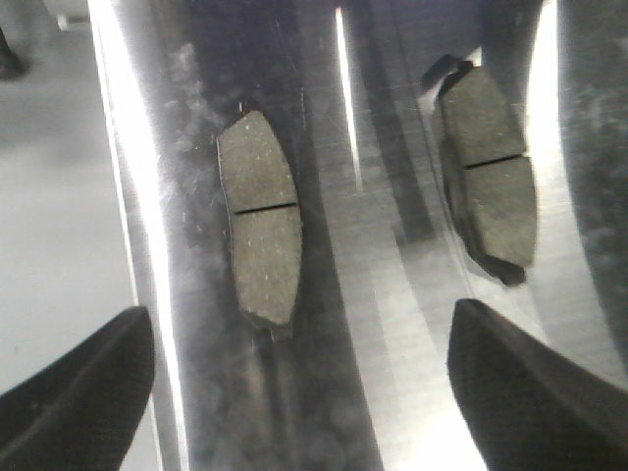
the point at x=186, y=249 z distance from camera = 23.6 cm
the point at x=537, y=134 camera range = 26.3 cm
the point at x=17, y=223 depth beyond the point at x=364, y=156 = 70.4 cm
dist the point at x=186, y=249 to the point at x=360, y=367 = 10.2 cm
camera range to the point at x=382, y=95 = 25.8 cm
